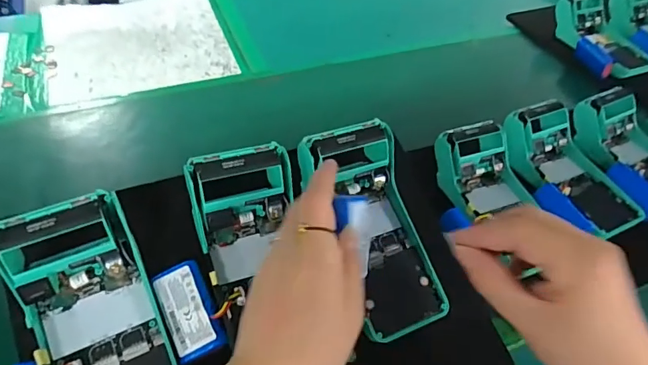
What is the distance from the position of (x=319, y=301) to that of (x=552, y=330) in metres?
0.130

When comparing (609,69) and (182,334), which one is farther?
(609,69)

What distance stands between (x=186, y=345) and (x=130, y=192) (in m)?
0.139

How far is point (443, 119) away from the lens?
2.563ft

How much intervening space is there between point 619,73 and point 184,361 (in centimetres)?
72.3

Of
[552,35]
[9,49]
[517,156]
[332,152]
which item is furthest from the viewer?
[552,35]

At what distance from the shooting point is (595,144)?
0.550 m

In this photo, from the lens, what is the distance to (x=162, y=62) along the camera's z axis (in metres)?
0.691

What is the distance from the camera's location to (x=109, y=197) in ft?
0.980

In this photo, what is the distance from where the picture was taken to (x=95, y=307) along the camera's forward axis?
0.308 meters

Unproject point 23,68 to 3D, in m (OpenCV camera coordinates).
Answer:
(-0.440, -0.166, 0.656)

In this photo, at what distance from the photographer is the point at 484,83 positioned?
775mm

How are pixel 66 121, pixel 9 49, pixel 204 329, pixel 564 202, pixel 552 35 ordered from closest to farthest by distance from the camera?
pixel 204 329
pixel 564 202
pixel 66 121
pixel 9 49
pixel 552 35

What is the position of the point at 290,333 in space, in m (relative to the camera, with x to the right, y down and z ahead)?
(-0.019, 0.084, 0.243)

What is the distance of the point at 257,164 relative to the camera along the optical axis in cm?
32.6

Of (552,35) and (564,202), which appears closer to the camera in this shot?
(564,202)

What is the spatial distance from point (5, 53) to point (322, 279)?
0.686m

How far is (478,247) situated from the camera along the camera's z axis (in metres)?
0.264

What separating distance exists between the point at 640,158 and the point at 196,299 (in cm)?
56.2

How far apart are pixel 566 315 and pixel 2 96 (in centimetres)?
70.4

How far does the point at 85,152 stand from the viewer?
562 millimetres

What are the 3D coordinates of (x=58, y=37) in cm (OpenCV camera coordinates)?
(-41.9, -22.9, 71.0)

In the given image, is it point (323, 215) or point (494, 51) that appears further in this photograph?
point (494, 51)
